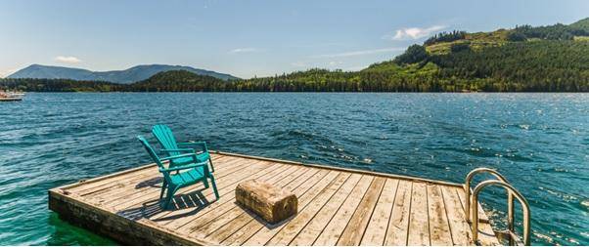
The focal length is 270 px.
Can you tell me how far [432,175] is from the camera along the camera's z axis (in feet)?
35.2

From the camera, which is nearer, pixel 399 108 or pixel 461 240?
pixel 461 240

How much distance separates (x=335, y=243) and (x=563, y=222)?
23.3ft

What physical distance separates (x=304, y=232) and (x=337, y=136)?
15811 mm

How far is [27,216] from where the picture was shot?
258 inches

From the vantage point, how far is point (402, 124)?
25969mm

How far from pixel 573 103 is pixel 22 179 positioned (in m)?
78.9

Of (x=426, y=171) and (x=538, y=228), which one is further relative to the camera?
(x=426, y=171)

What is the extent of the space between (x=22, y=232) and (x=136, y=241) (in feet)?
11.2

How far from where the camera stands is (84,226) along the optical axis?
17.1 feet

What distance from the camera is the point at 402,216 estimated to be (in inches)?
184

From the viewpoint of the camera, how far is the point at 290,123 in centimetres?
2689

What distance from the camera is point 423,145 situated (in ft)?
53.0

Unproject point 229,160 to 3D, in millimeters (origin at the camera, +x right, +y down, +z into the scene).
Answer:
(-2053, 1173, 8508)

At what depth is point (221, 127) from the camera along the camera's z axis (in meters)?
25.1

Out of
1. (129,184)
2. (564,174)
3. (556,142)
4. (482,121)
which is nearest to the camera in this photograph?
(129,184)

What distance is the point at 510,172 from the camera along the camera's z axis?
36.4 ft

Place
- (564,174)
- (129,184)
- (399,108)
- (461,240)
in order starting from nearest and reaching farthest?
1. (461,240)
2. (129,184)
3. (564,174)
4. (399,108)

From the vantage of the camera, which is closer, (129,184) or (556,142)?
(129,184)

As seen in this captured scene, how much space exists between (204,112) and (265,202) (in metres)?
38.0

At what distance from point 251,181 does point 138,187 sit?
2.76 m

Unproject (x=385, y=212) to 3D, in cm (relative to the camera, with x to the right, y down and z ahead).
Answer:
(162, 159, 483)

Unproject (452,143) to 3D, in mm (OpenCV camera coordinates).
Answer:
(10026, 1242, 17109)
